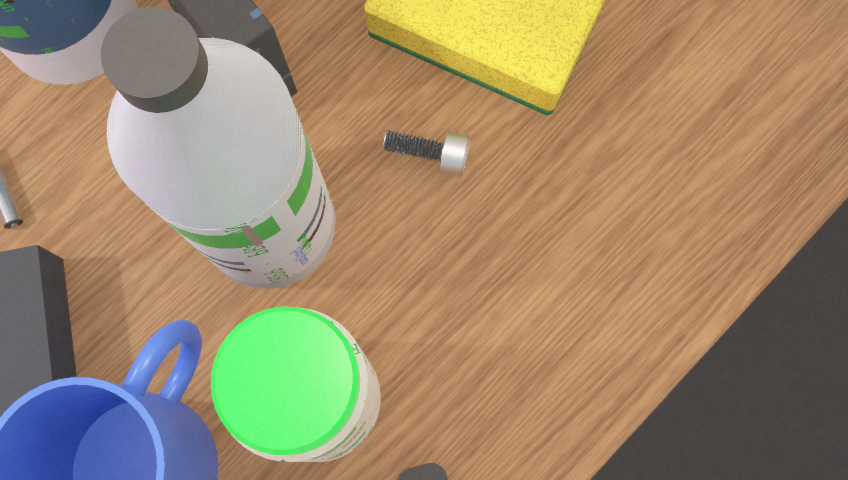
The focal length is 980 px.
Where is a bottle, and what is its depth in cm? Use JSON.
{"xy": [215, 148], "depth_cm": 33.5}
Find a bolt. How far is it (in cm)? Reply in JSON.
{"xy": [428, 149], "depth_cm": 50.5}
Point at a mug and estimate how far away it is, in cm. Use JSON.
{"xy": [109, 427], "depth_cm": 48.7}
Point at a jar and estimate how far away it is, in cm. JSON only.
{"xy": [295, 386], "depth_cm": 37.6}
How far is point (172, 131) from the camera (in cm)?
32.4
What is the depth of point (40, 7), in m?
0.453
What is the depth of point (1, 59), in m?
0.536
